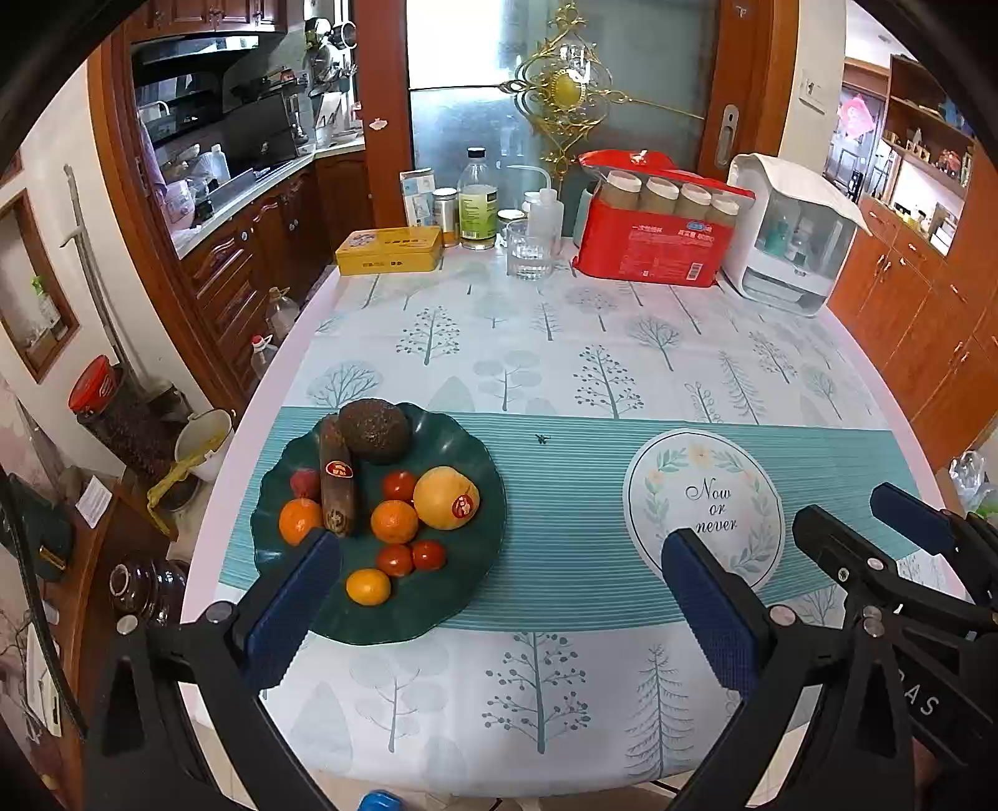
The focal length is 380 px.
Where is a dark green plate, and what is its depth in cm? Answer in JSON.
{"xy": [462, 581], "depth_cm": 28.9}
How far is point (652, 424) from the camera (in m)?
0.418
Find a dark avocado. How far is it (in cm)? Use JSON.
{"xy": [374, 431], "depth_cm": 33.7}
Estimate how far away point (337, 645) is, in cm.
26.3
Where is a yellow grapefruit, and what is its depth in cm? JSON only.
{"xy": [445, 498], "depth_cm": 30.2}
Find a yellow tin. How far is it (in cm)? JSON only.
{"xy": [389, 249], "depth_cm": 59.6}
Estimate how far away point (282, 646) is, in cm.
6.9
